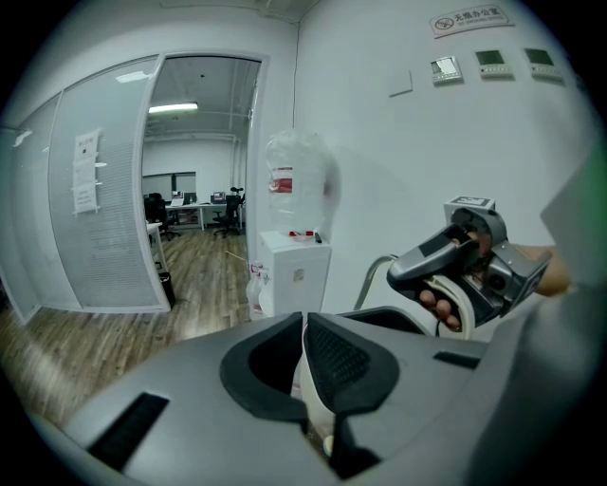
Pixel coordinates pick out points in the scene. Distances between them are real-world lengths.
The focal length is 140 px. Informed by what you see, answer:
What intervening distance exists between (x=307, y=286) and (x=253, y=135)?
116.9 cm

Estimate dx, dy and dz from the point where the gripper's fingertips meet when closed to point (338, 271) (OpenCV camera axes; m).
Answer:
(0.154, 0.080, 0.534)

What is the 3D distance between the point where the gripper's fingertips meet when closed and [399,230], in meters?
0.40

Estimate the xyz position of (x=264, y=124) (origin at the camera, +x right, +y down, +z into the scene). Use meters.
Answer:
(-0.307, -0.933, 0.919)

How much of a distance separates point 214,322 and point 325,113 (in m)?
1.70

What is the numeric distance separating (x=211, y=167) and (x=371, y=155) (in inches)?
183.13

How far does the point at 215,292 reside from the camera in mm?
1436

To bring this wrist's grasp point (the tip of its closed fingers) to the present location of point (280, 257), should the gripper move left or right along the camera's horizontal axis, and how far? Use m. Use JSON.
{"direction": "left", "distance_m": 0.097}

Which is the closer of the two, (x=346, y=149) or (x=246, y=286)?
(x=346, y=149)

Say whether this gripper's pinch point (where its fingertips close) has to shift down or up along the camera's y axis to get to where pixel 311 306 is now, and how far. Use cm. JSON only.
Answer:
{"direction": "down", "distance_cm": 28.8}

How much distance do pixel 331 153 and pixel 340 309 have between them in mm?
746

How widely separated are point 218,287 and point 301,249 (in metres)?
1.47

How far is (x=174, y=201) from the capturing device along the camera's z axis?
323.9cm

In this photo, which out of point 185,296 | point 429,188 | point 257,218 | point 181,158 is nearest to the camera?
point 429,188

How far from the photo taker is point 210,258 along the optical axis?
2.21 metres

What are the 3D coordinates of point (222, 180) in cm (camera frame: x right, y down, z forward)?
(-238.2, -184.3, 371.2)

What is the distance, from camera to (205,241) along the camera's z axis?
2.96 m

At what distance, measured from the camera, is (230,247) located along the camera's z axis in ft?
9.07

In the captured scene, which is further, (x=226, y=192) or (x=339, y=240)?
(x=226, y=192)

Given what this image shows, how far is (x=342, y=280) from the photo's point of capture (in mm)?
621

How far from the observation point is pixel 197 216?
3782mm

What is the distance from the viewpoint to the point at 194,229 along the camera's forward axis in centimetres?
393.7

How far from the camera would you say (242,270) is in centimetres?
198.2

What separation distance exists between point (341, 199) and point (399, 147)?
29.7 centimetres

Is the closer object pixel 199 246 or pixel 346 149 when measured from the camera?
pixel 346 149

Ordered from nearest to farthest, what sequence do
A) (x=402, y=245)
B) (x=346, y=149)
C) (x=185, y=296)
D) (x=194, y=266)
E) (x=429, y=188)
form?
(x=429, y=188)
(x=402, y=245)
(x=346, y=149)
(x=185, y=296)
(x=194, y=266)

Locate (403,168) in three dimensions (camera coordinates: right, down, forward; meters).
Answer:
(0.290, -0.216, 0.337)
